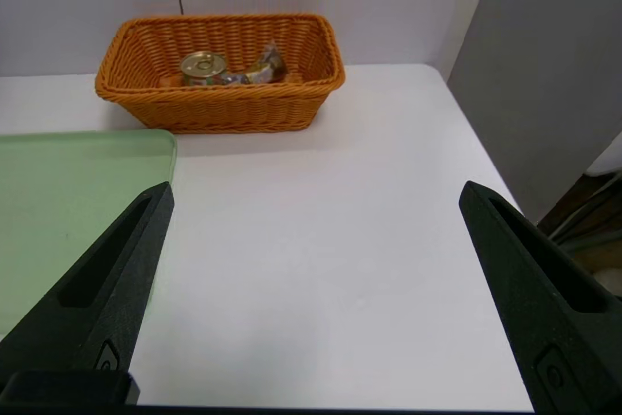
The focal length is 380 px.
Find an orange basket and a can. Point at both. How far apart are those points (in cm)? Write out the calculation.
Orange basket: pixel (270, 107), depth ≈ 45.1 cm
Can: pixel (204, 64), depth ≈ 52.1 cm
Difference in the image plane ≈ 12.5 cm
Depth difference = 52.1 - 45.1 = 7.0 cm
Distance = sqrt(difference in the image plane^2 + depth difference^2) = sqrt(12.5^2 + 7.0^2) = 14.3 cm
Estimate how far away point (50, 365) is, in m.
0.061
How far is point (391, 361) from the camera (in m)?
0.318
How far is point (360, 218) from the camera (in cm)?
41.0
